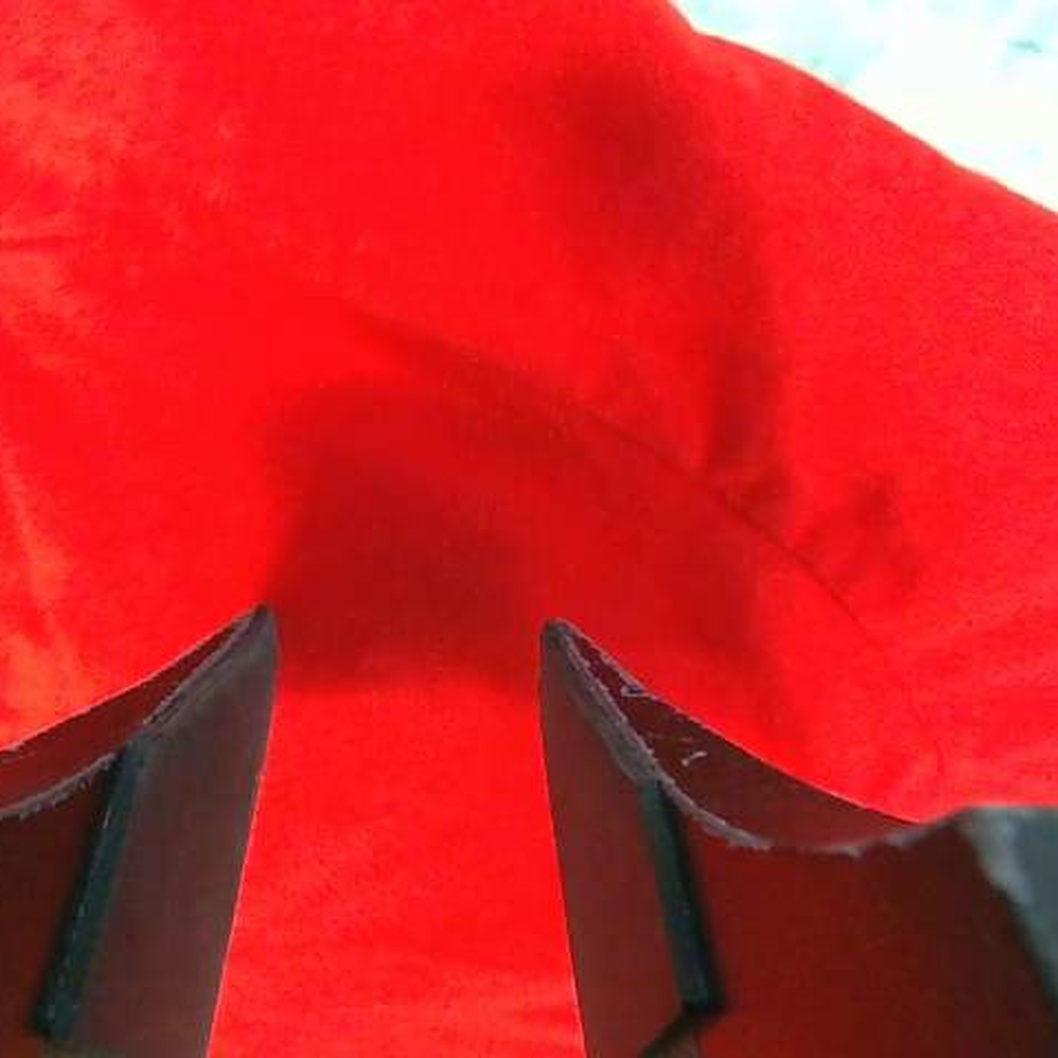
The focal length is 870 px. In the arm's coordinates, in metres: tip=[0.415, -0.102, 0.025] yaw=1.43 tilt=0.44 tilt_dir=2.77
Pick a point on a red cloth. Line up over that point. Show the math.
Red cloth: at (435, 329)
Spot straight below the gripper: (403, 618)
Gap right in the picture ≈ 0.006 m
Gap up in the picture ≈ 0.050 m
Picture right, in the arm's axes = (cos(yaw), sin(yaw)) = (cos(1.43), sin(1.43)) = (0.140, 0.990)
Picture up, in the arm's axes = (-sin(yaw), cos(yaw)) = (-0.990, 0.140)
Move = gap right × picture right + gap up × picture up = 0.006 × (0.140, 0.990) + 0.050 × (-0.990, 0.140) = (-0.049, 0.013) m
New position = tip + move = (0.415, -0.102) + (-0.049, 0.013) = (0.366, -0.089) m
Distance to move = √((-0.049)² + 0.013²) = 0.051 m
Lined up to begin with (within 0.02 m)? 0.051 ≥ 0.02, so no
